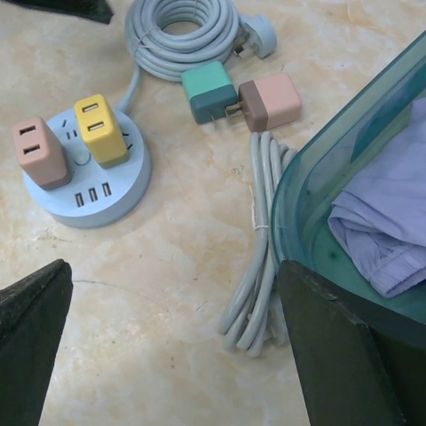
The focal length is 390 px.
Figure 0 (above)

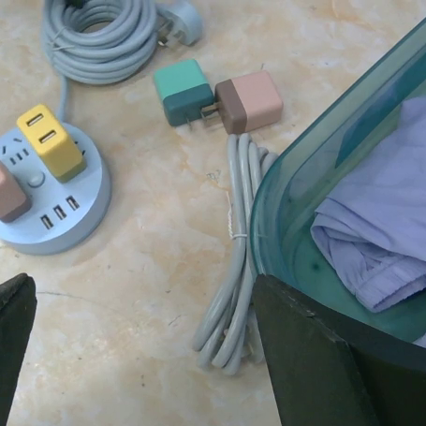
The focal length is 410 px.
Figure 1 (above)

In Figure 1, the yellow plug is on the left.
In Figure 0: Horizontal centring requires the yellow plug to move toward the right.
